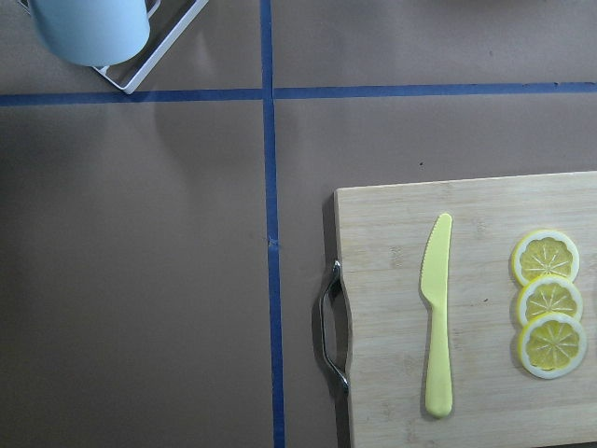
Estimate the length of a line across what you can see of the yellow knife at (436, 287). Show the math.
True span ≈ 16.7 cm
Edges: (436, 219), (436, 416)
Span in the image = 416 - 219 = 197 px
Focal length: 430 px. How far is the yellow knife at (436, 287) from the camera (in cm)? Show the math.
Depth = focal length · true span / span in the image = 430 · 16.7 / 197 = 36.5 cm
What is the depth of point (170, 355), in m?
0.37
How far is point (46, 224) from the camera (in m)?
0.37
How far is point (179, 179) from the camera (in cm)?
37.9
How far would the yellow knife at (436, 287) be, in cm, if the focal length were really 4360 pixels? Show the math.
Depth = focal length · true span / span in the image = 4360 · 16.7 / 197 = 369.6 cm
